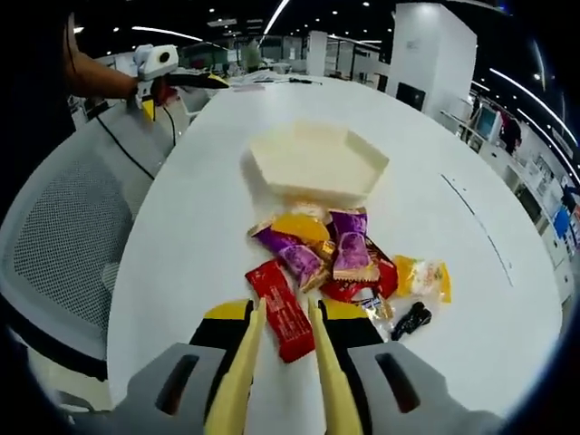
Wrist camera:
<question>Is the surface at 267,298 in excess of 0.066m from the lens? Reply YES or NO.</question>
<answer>YES</answer>
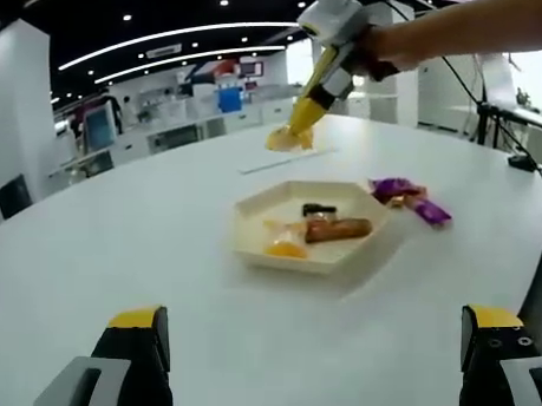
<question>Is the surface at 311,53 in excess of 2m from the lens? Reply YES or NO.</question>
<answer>YES</answer>
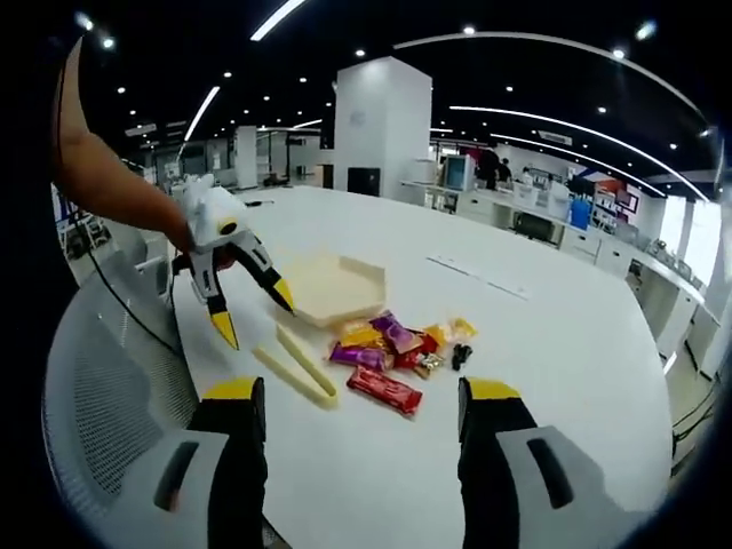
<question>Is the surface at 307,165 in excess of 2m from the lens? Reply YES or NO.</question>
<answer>YES</answer>
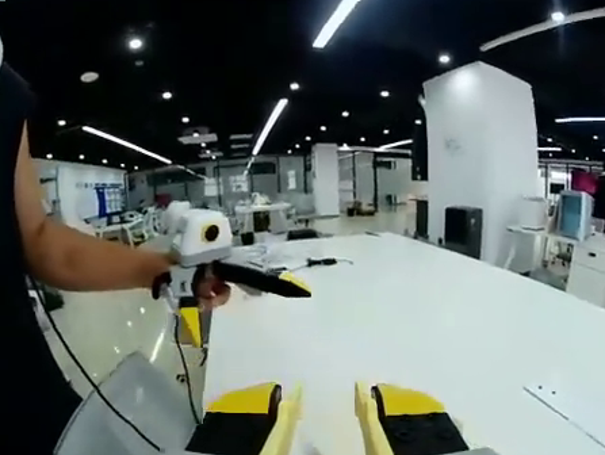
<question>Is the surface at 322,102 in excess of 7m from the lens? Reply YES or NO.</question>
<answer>NO</answer>
